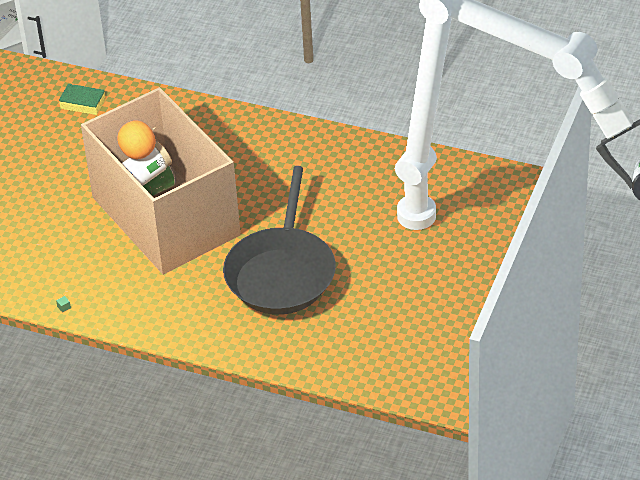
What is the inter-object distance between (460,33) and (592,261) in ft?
3.27

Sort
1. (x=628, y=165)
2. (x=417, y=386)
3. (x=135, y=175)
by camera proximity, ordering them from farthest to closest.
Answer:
(x=628, y=165) → (x=135, y=175) → (x=417, y=386)

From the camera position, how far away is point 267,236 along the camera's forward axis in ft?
15.67

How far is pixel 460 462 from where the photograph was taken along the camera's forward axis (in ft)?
17.63

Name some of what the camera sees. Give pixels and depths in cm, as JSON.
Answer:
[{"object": "pan", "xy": [280, 264], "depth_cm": 475.5}]

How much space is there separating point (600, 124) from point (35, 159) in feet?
4.51

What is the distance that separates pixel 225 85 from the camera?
6.39m

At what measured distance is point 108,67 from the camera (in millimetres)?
6472

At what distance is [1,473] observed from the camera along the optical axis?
5413 millimetres

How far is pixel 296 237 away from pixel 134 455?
37.10 inches

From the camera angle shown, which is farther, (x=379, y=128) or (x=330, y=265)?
(x=379, y=128)

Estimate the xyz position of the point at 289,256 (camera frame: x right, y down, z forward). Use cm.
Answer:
(-6.6, 3.6, 477.0)

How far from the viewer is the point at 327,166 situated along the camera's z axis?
4.97m

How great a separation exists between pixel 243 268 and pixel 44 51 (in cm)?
149.1

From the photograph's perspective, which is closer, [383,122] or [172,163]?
[172,163]

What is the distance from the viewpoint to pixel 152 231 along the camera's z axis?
4685mm

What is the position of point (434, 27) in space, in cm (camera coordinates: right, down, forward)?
(22.8, -42.3, 439.5)

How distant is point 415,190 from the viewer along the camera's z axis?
4.75 metres
